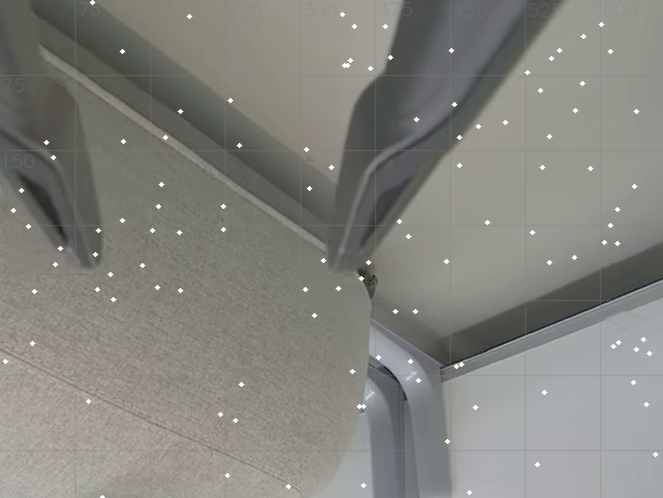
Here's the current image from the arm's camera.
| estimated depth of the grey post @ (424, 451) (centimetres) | 68.5 |
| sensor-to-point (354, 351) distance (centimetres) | 50.2 |
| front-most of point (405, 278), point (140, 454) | point (140, 454) |
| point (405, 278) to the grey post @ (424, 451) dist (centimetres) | 20.6 |
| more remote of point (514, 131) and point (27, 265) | point (514, 131) |
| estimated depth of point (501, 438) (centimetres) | 64.3 |
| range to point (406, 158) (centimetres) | 8.1 |
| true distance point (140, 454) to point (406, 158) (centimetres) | 35.6 |
